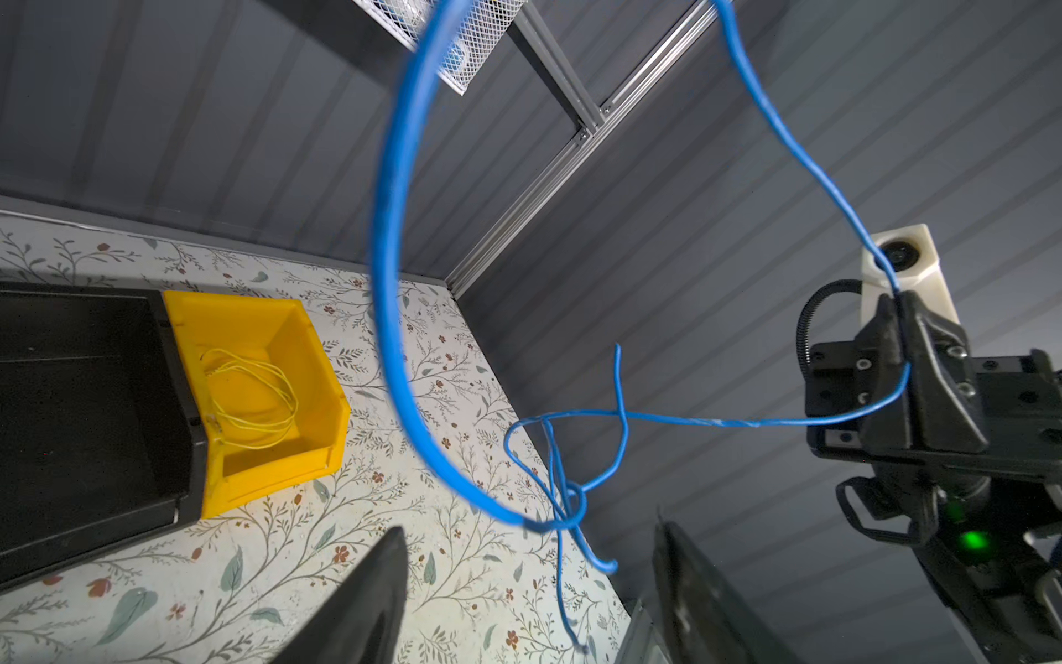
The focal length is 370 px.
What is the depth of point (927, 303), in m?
0.228
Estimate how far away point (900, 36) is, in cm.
52.8
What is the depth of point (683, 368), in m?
0.665
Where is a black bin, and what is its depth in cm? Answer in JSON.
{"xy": [101, 427], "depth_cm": 30.4}
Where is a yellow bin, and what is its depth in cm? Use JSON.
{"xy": [260, 328], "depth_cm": 41.3}
